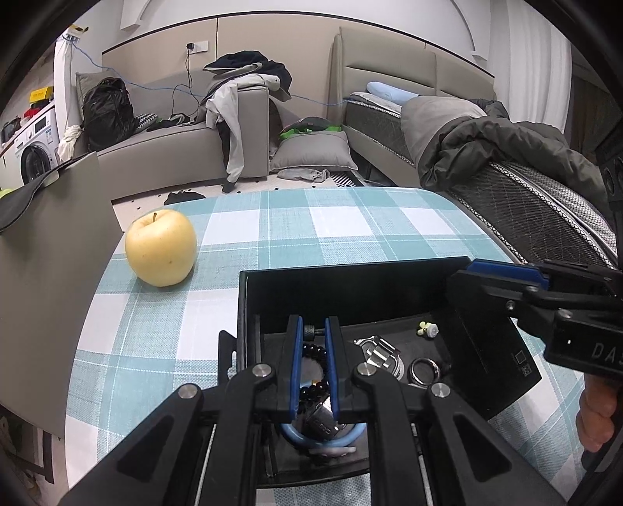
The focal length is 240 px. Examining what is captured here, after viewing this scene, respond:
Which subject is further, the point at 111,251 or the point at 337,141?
the point at 337,141

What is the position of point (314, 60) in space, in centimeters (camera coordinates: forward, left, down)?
(128.2, -2.8, -150.7)

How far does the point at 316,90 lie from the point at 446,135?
1300 millimetres

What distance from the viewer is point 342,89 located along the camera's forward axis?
52.99 inches

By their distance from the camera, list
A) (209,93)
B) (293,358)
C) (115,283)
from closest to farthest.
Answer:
(293,358) → (115,283) → (209,93)

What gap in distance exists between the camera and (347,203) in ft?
1.184

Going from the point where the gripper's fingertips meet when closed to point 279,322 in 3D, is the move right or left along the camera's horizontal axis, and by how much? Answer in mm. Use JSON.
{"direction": "left", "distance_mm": 23}

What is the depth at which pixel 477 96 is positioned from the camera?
1.452 meters

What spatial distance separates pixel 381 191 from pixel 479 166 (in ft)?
1.336

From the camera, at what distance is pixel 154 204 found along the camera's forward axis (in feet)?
3.423

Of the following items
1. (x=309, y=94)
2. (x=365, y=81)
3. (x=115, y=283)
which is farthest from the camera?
(x=309, y=94)

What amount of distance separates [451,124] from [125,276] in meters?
0.890

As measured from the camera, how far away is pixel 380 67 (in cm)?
128.1

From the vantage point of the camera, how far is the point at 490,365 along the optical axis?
13.1 centimetres

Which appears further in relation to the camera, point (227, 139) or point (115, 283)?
point (227, 139)

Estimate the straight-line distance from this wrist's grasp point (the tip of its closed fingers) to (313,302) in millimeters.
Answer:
37

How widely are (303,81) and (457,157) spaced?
1.415 metres

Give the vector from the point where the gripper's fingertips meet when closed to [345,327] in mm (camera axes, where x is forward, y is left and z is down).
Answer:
(64, -29, 17)

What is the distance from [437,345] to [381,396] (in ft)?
0.503

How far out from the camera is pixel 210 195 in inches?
42.99

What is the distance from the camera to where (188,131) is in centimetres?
90.8

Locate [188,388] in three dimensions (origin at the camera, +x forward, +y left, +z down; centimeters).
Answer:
(6.5, 4.1, 4.1)

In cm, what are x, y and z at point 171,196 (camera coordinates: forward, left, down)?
(106.7, 73.4, -36.1)

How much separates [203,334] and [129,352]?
0.076 metres

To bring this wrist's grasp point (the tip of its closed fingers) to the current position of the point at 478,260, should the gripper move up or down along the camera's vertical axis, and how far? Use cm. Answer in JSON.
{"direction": "up", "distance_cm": 3.8}

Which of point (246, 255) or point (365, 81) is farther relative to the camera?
point (365, 81)

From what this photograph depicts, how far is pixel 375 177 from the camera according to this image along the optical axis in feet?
4.075
